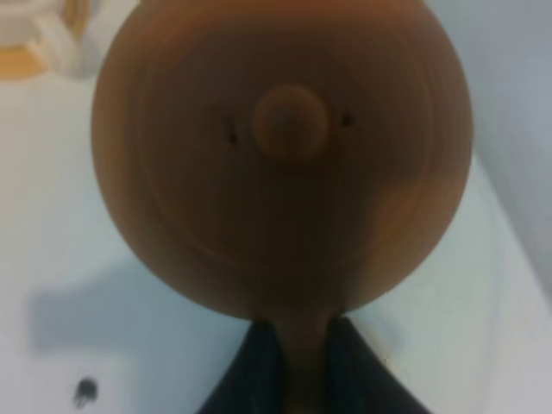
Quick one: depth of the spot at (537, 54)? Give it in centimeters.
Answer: 30.7 cm
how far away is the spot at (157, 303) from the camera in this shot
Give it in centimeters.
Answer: 23.4 cm
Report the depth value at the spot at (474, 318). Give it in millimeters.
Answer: 337 mm
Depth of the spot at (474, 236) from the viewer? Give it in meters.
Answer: 0.341 m
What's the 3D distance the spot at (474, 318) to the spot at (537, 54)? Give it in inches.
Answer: 6.4 in
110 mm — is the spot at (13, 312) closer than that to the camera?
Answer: no
